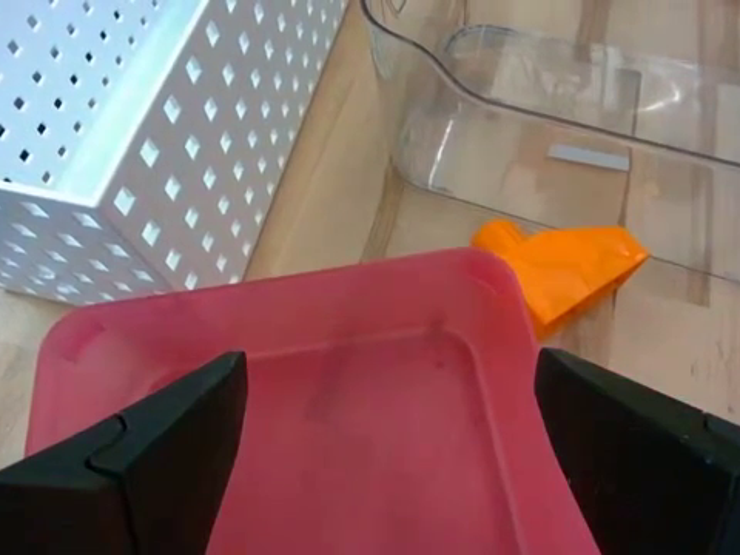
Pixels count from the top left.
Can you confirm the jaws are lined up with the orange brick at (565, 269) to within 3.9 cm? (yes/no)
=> No
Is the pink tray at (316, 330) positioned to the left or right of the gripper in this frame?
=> Left
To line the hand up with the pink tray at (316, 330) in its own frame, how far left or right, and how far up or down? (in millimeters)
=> 26 mm left, 48 mm down
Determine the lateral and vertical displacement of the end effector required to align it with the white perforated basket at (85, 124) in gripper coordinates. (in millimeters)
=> 181 mm left, 42 mm up
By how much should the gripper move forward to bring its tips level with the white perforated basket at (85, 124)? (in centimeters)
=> Roughly 24 cm
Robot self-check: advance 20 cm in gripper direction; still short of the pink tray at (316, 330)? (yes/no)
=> No
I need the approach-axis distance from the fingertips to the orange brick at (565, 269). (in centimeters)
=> Roughly 12 cm
